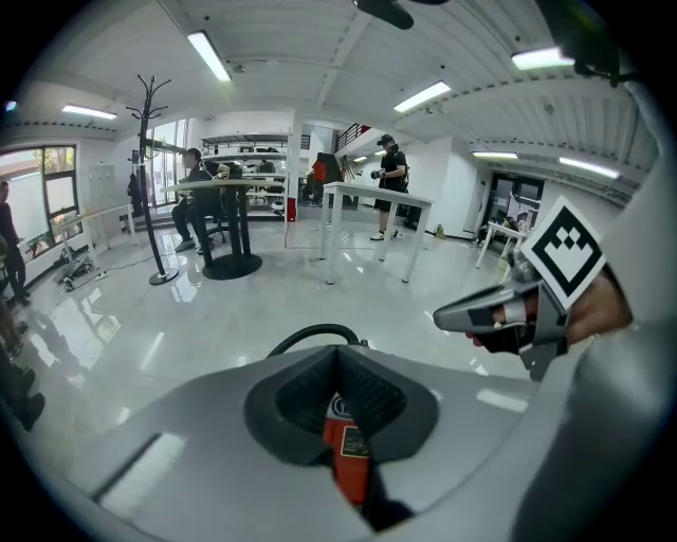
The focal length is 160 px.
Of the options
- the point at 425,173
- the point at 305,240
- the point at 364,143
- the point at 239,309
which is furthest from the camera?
the point at 364,143

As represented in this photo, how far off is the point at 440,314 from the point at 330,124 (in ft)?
25.446

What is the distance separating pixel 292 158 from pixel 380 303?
11.599 ft

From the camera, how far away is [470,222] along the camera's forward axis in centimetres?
413.7

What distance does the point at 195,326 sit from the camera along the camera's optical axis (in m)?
0.688

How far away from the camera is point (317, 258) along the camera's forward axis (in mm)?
1648

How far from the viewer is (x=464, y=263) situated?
7.182 feet

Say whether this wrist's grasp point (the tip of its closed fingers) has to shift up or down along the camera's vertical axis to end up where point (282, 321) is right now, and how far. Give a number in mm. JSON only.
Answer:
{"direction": "down", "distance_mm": 217}

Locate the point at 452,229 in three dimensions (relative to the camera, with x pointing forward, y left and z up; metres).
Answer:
(3.944, -3.255, 1.251)

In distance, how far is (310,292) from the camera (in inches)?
43.91

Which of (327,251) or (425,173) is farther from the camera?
(425,173)

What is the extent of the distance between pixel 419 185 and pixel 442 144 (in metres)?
1.272

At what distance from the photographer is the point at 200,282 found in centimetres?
104.0

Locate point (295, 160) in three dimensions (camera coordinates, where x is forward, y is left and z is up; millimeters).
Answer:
(3018, 933, 2458)

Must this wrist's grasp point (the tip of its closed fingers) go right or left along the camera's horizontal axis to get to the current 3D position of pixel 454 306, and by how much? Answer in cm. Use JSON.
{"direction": "right", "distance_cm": 12.4}

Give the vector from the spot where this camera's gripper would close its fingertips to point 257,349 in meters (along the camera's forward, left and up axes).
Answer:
(0.550, 0.385, -0.307)

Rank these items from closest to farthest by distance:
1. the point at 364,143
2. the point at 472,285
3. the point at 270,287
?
the point at 270,287 < the point at 472,285 < the point at 364,143

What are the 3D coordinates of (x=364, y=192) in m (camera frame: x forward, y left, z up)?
(0.937, -0.163, 0.507)

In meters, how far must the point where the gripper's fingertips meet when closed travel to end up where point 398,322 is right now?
0.930

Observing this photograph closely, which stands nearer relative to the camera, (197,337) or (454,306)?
(454,306)

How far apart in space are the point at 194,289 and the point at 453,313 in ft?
4.728

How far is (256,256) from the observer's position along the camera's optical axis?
4.994ft

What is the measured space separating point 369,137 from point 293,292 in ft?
17.402

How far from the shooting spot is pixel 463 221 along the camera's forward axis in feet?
13.129

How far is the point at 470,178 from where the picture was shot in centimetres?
338.7

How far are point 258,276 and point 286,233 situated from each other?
127.0 centimetres

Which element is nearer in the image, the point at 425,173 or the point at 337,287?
the point at 337,287
